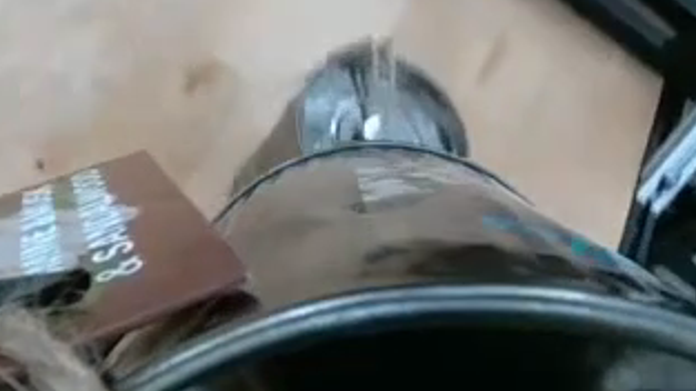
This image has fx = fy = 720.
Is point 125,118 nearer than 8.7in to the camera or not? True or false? false
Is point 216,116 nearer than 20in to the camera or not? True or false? true
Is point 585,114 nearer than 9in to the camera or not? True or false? false
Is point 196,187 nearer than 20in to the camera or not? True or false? true
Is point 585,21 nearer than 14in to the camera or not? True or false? false
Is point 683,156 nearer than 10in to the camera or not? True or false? false
